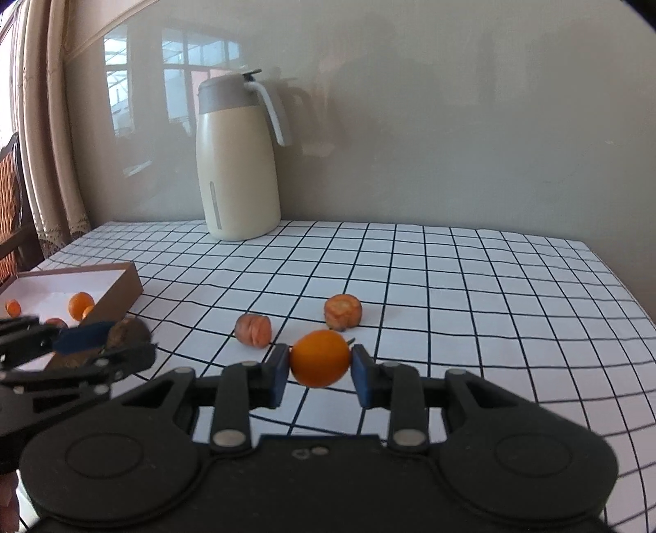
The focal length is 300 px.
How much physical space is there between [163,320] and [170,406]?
0.951 ft

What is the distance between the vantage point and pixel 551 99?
327 millimetres

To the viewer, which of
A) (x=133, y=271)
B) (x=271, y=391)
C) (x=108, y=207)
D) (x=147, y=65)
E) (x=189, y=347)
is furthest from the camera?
(x=108, y=207)

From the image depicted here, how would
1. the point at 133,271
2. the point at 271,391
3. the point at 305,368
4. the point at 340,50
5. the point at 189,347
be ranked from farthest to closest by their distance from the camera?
the point at 340,50 → the point at 133,271 → the point at 189,347 → the point at 305,368 → the point at 271,391

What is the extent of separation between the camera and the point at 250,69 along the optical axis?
17.37 inches

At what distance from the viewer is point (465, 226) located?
1.596 ft

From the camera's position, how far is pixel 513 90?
0.34 m

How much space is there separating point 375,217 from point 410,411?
0.48 metres

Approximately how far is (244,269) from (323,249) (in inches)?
4.61

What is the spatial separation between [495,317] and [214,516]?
1.037 ft

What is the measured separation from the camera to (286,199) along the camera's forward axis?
0.55 metres

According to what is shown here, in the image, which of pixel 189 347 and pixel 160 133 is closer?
pixel 189 347

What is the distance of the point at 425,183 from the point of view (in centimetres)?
47.1

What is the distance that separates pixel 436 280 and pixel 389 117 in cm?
27.5

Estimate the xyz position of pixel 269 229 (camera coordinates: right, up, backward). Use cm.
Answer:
(-8.5, 8.3, -50.4)

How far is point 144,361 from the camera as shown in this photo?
0.553 feet

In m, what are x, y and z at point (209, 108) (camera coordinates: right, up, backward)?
(-0.170, 0.262, -0.393)

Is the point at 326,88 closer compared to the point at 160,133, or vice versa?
the point at 326,88

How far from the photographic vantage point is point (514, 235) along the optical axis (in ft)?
1.47

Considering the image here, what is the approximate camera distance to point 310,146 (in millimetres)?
491

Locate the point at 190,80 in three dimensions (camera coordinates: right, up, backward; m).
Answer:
(-0.257, 0.394, -0.471)

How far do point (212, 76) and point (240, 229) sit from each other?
0.32 m

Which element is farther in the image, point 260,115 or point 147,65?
point 147,65
